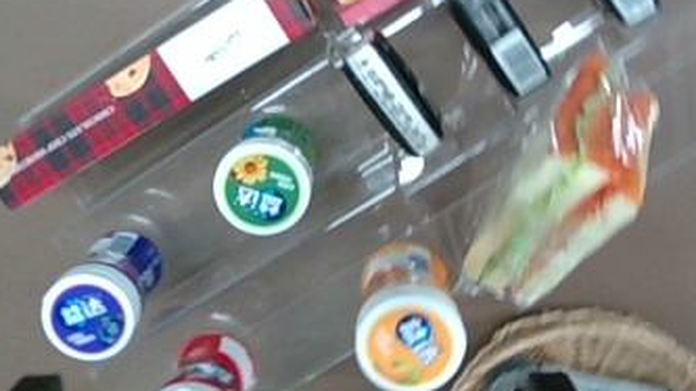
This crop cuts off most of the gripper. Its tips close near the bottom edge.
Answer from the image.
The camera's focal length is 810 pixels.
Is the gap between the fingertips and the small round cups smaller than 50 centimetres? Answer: yes
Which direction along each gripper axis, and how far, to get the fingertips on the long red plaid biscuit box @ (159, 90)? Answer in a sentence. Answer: Relative to the gripper's fingertips, the long red plaid biscuit box is positioned 11.4 centimetres to the left, 1.7 centimetres up and 35.5 centimetres forward.
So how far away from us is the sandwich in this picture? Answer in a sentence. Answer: The sandwich is at a depth of 36.8 centimetres.
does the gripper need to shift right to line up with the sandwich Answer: yes
